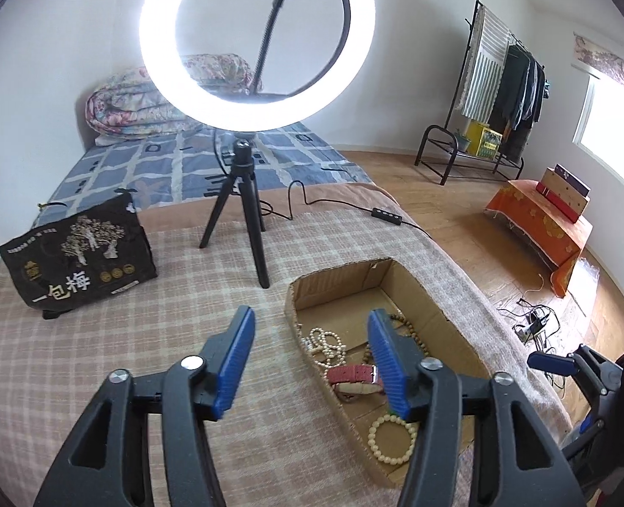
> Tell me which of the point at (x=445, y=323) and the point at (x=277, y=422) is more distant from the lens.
the point at (x=445, y=323)
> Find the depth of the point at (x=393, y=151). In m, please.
2.022 meters
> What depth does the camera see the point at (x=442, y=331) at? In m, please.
0.299 meters
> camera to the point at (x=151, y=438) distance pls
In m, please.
0.184 meters
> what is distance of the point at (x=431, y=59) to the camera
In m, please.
1.489 meters
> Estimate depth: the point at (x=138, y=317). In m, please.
0.291 meters
